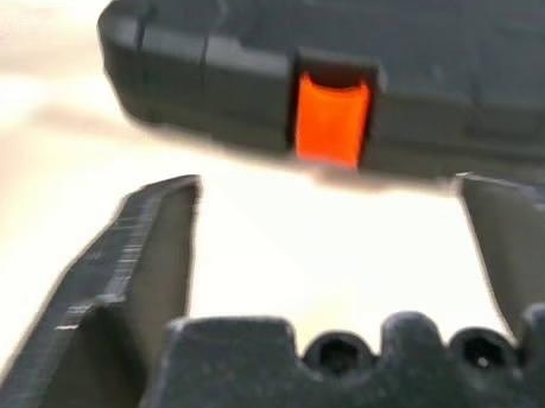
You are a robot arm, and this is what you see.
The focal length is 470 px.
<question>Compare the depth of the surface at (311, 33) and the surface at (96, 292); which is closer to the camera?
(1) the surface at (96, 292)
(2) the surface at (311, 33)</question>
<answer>(1)</answer>
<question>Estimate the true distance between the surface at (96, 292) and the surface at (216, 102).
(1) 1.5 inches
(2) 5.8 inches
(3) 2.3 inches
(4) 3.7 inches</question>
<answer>(2)</answer>
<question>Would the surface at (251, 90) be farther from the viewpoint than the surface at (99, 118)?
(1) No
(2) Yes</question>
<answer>(1)</answer>
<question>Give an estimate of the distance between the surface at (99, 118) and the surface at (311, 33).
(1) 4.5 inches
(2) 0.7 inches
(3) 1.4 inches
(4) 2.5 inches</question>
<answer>(1)</answer>
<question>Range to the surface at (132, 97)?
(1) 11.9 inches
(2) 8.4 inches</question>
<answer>(2)</answer>
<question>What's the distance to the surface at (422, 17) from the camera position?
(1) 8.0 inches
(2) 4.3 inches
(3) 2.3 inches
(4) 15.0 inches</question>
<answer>(1)</answer>
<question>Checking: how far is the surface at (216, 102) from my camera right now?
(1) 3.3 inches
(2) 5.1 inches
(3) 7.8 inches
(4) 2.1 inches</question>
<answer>(3)</answer>
